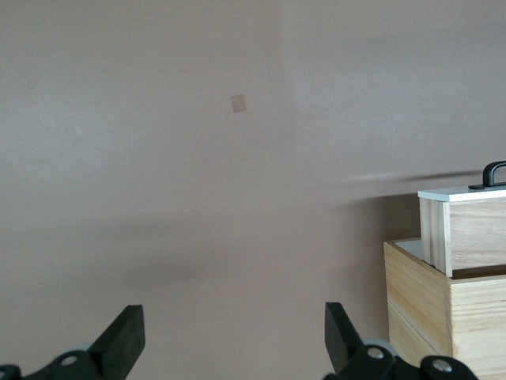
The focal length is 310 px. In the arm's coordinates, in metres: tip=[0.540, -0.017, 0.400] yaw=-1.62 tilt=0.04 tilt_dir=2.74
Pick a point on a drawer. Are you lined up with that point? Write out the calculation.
Drawer: at (466, 229)
Going straight down, the gripper lands at: (252, 200)
Gap right in the image ≈ 0.314 m
Gap up in the image ≈ -0.032 m
Image right, in the arm's axes = (cos(yaw), sin(yaw)) = (cos(-1.62), sin(-1.62)) = (-0.049, -0.999)
Image up, in the arm's axes = (-sin(yaw), cos(yaw)) = (0.999, -0.049)
Move = gap right · image right + gap up · image up = 0.314 · (-0.049, -0.999) + (-0.032) · (0.999, -0.049) = (-0.047, -0.312) m
Target = tip + move = (0.540, -0.017) + (-0.047, -0.312) = (0.493, -0.329) m
Length of the move = √((-0.047)² + (-0.312)²) = 0.316 m
Lined up (within 0.02 m)? 0.316 ≥ 0.02, so no
